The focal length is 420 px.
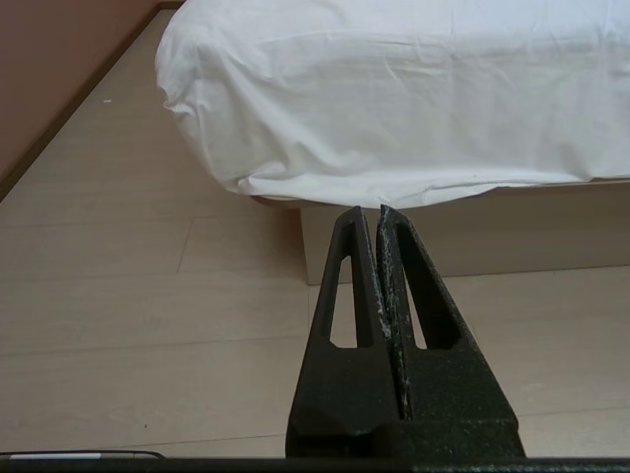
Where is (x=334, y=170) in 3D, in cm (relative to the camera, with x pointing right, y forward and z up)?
(3.2, 69.3, 10.7)

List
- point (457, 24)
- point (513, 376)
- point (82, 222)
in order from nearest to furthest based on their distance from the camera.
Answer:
point (457, 24)
point (513, 376)
point (82, 222)

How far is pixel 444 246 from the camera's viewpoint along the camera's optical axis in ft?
2.888

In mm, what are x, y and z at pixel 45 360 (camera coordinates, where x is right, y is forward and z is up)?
(-524, 861, -241)

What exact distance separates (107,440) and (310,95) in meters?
0.658

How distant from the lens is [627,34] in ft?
1.825

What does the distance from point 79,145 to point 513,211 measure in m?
1.347

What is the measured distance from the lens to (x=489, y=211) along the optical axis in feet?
2.675

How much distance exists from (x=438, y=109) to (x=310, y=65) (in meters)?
0.198

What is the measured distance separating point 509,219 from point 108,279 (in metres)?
0.893

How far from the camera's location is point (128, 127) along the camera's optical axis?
4.998 ft

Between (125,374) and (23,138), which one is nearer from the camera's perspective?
(125,374)

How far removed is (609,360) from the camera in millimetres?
773

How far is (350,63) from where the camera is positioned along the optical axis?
1.940 ft

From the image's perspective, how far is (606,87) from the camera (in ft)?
1.940

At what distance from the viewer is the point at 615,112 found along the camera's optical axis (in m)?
0.610

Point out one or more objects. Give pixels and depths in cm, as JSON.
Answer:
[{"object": "bed", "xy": [512, 224], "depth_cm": 84.0}]

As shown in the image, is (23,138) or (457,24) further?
(23,138)
